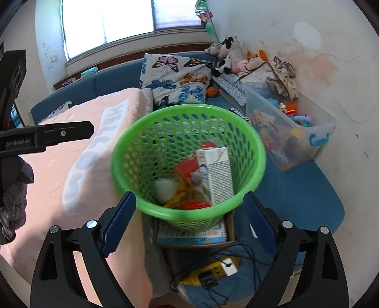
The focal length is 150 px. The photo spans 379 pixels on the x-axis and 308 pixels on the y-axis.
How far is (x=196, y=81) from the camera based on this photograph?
107.4cm

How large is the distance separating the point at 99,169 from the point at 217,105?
93.9cm

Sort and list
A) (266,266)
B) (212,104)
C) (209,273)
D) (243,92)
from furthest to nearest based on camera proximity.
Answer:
(212,104), (243,92), (266,266), (209,273)

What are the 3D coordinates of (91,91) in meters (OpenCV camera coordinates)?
(-0.910, -0.577, 1.073)

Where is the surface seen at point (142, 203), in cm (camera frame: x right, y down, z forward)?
(-5.8, 6.2, 17.2)

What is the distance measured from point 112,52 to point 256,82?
5.849ft

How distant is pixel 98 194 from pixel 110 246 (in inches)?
6.63

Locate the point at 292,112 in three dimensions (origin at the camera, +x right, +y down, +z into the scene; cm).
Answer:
(50.9, -20.2, 58.7)

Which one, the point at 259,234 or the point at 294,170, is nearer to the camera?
the point at 259,234

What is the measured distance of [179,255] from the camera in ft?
1.25

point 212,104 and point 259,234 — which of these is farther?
point 212,104

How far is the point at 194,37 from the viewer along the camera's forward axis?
1496 mm

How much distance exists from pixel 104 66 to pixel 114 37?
0.63 metres

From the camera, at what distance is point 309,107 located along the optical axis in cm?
53.4

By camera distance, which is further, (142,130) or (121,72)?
(121,72)

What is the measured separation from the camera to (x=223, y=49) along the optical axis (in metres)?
0.97

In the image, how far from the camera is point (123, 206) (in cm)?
8.7

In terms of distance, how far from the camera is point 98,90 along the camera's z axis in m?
1.08

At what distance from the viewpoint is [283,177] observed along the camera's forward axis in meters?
0.52

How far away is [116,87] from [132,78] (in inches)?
6.48

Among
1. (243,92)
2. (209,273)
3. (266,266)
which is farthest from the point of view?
(243,92)

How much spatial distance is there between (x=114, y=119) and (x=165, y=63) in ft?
2.95

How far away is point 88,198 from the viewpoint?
0.626 feet
